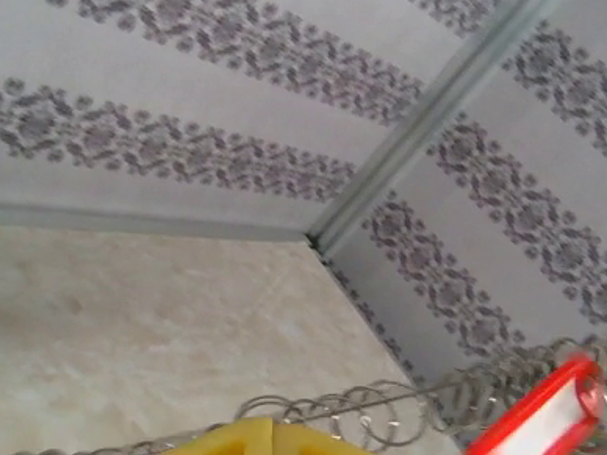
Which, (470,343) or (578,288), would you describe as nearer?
(578,288)

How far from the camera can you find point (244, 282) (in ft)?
2.088

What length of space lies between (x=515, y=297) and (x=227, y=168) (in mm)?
362

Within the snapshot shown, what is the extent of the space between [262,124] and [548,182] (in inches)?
12.99

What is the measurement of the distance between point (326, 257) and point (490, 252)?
23.0 centimetres

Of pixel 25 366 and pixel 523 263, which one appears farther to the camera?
pixel 523 263

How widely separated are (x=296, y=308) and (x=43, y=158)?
298 mm

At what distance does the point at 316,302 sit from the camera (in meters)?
0.699

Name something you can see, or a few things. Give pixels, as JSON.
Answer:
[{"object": "rings", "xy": [365, 408]}]

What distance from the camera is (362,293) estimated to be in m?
0.847

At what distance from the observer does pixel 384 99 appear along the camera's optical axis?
736 millimetres

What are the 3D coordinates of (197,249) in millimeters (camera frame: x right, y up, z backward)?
(-108, -22, -626)

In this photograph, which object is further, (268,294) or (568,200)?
(568,200)

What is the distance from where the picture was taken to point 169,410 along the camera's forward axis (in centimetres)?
44.5

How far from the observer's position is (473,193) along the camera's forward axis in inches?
29.93

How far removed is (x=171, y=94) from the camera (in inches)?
21.42

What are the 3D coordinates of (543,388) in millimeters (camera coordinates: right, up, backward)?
(56, -38, -147)

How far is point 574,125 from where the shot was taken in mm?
694
